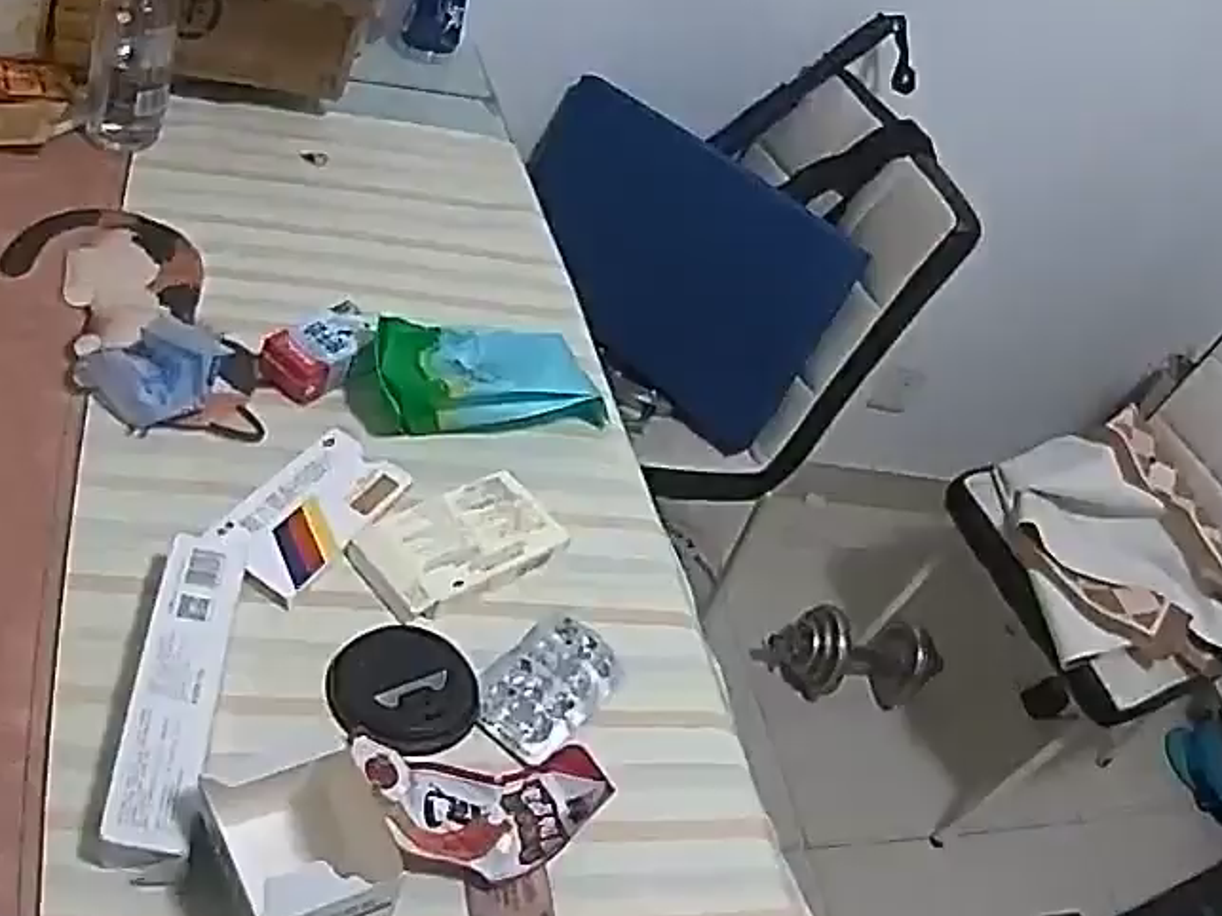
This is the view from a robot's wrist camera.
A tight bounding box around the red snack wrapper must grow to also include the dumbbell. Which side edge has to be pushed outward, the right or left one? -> Right.
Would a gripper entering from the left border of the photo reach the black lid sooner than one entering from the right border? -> Yes.
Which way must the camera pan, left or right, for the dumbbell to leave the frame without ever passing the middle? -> Left.
